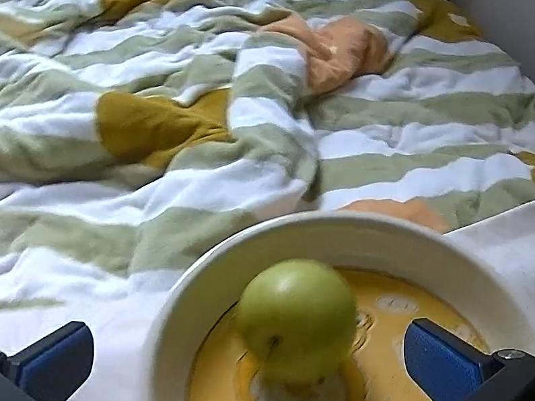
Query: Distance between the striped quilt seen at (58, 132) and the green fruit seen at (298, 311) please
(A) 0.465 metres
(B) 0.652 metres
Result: (A) 0.465 metres
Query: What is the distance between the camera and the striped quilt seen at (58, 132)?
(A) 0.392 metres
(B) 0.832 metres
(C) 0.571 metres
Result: (C) 0.571 metres
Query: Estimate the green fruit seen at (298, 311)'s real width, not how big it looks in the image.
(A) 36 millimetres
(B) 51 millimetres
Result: (B) 51 millimetres
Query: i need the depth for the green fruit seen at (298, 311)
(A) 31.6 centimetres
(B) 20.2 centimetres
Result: (B) 20.2 centimetres
